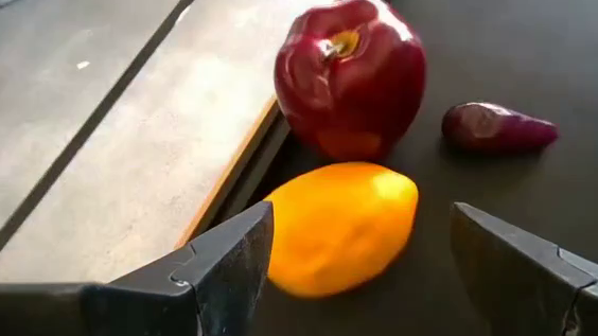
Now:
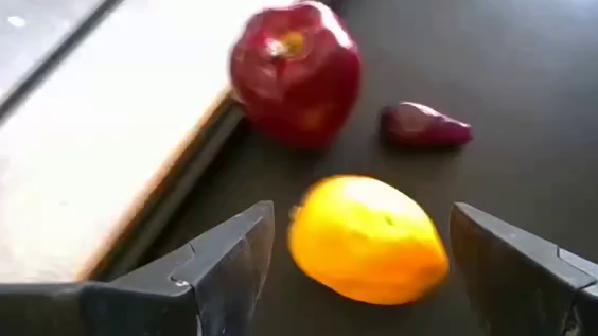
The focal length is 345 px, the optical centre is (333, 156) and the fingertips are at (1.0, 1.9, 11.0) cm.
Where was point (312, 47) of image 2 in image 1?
[367, 44]
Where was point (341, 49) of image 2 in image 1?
[403, 44]
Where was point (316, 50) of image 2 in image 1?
[373, 47]
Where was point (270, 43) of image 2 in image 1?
[320, 44]
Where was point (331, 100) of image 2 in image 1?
[390, 101]
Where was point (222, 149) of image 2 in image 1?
[270, 167]
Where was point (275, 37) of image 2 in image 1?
[324, 37]
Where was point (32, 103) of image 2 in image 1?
[95, 135]
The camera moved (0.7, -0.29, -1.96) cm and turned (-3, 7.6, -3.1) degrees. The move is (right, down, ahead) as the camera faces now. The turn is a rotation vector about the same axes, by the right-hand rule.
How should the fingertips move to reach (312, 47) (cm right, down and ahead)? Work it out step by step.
Same point in image 1: (367, 44)
Lens distortion: small
Corrected for the turn = (367, 44) rotated by (3, -7.6, 3.1) degrees = (328, 25)
Parallax in y = 25 - 47 = -22 px
Pixels from centre = 25 - 156 = -131 px
Depth = (focal length × move down - pixels from centre × move ahead) / parallax = (345 × (-0.29) - (-131) × (-1.96)) / (-22) = (-100.05 - 256.76) / (-22) = -356.81 / (-22) = 16.2 cm
Right of the camera = (x - centre x) × depth / focal length = (312 - 333) × 16.2 / 345 = -1.0 cm
Down from the camera = (y - centre y) × depth / focal length = (47 - 156) × 16.2 / 345 = -5.1 cm
Offset = (right, down, depth) - fingertips = (-1.0, -5.1, 16.2) - (1.0, 1.9, 11.0) = (-2.0, -7.0, 5.2) cm
Is that point where the fingertips would close? no
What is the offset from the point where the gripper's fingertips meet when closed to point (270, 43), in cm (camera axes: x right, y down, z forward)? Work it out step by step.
Same point in image 1: (320, 44)
Lens distortion: small
Corrected for the turn = (320, 44) rotated by (3, -7.6, 3.1) degrees = (280, 20)
Parallax in y = 20 - 43 = -23 px
Pixels from centre = 20 - 156 = -136 px
Depth = (focal length × move down - pixels from centre × move ahead) / parallax = (345 × (-0.29) - (-136) × (-1.96)) / (-23) = (-100.05 - 266.56) / (-23) = -366.61 / (-23) = 15.9 cm
Right of the camera = (x - centre x) × depth / focal length = (270 - 333) × 15.9 / 345 = -2.9 cm
Down from the camera = (y - centre y) × depth / focal length = (43 - 156) × 15.9 / 345 = -5.2 cm
Offset = (right, down, depth) - fingertips = (-2.9, -5.2, 15.9) - (1.0, 1.9, 11.0) = (-3.9, -7.1, 4.9) cm
Is that point where the fingertips would close? no
